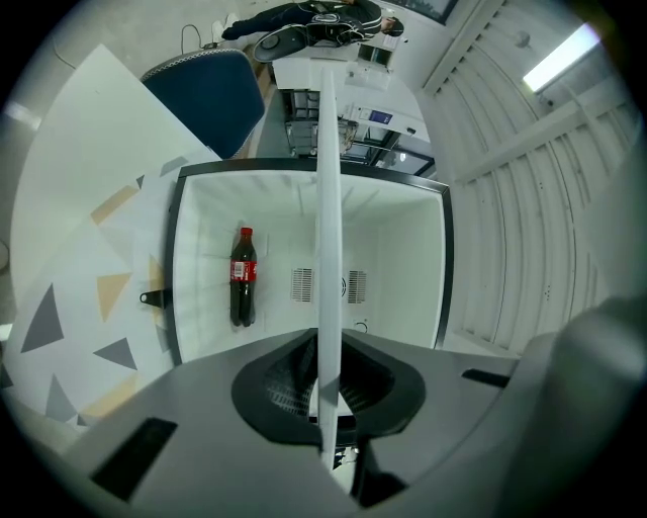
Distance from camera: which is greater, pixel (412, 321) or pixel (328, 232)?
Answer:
Pixel (412, 321)
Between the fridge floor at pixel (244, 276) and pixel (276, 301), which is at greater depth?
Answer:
Pixel (276, 301)
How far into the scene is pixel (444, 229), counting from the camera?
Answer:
199 millimeters
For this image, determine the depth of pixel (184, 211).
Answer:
180 millimeters
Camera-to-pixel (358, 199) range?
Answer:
246 millimeters
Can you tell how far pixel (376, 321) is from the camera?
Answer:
382 millimeters
